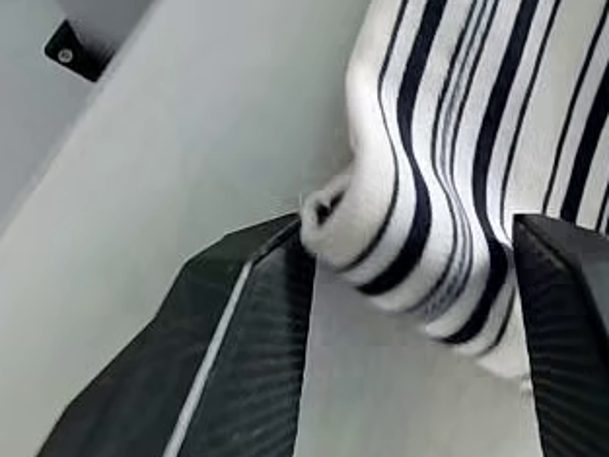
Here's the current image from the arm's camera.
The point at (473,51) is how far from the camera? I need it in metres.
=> 0.100 m.
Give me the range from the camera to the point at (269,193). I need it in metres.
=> 0.108 m.
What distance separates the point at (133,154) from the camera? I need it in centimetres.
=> 10.9 cm.
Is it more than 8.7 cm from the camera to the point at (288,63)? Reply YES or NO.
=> YES.
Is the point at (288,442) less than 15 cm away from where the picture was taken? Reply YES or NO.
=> YES.
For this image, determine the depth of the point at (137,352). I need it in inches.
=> 2.6 in.
